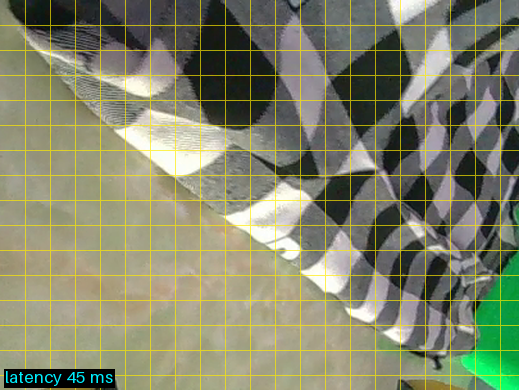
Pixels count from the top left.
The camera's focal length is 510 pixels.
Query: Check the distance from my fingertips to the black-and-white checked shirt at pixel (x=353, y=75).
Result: 16.1 centimetres.
